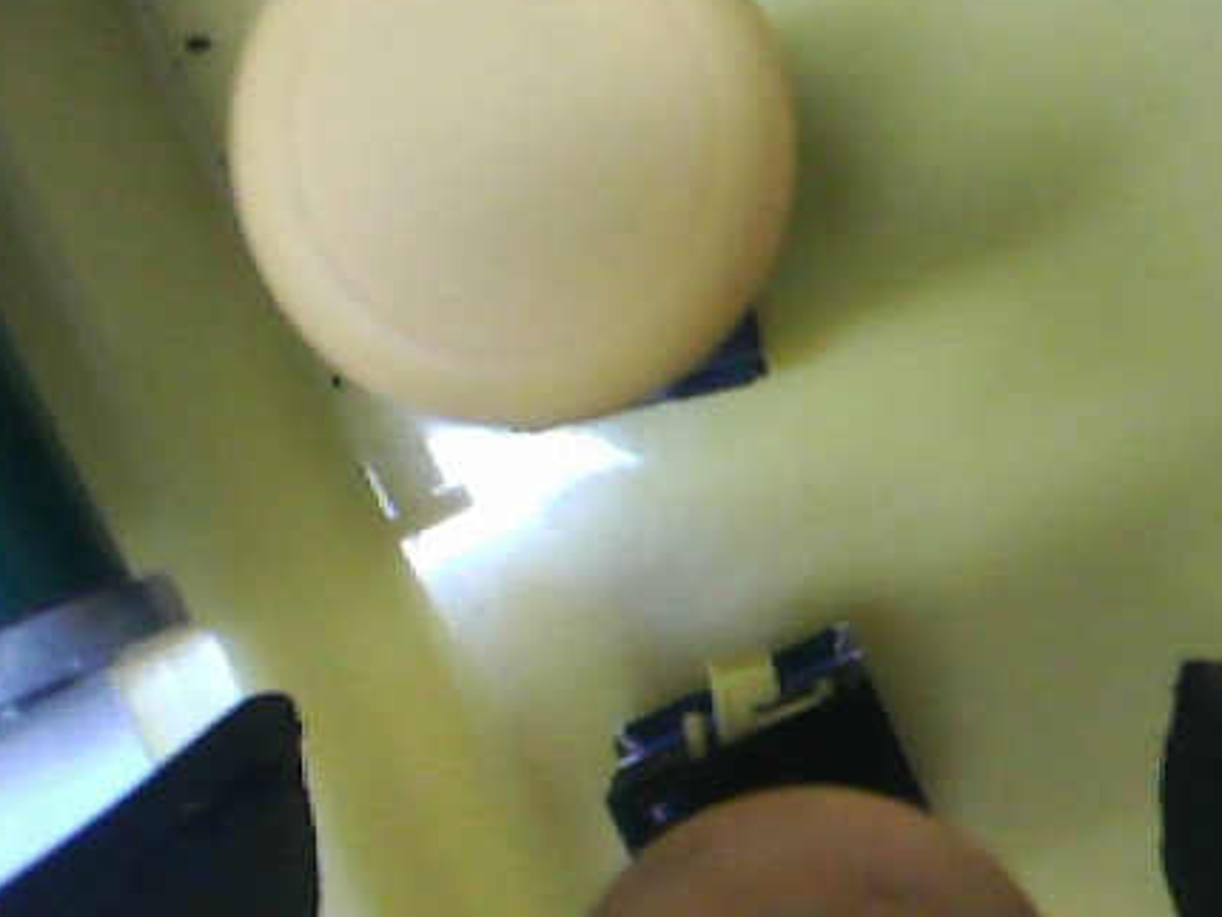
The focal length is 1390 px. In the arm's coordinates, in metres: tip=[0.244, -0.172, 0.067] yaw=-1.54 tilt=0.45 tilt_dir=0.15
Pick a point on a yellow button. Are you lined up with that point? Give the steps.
Yellow button: at (511, 126)
Going straight down, the gripper lands at: (752, 787)
Gap right in the picture ≈ -0.013 m
Gap up in the picture ≈ 0.049 m
Picture right, in the arm's axes = (cos(yaw), sin(yaw)) = (cos(-1.54), sin(-1.54)) = (0.031, -1.000)
Picture up, in the arm's axes = (-sin(yaw), cos(yaw)) = (1.000, 0.031)
Move = gap right × picture right + gap up × picture up = -0.013 × (0.031, -1.000) + 0.049 × (1.000, 0.031) = (0.049, 0.015) m
Goal = tip + move = (0.244, -0.172) + (0.049, 0.015) = (0.293, -0.157) m
Length of the move = √(0.049² + 0.015²) = 0.051 m
Lined up (within 0.02 m)? 0.051 ≥ 0.02, so no
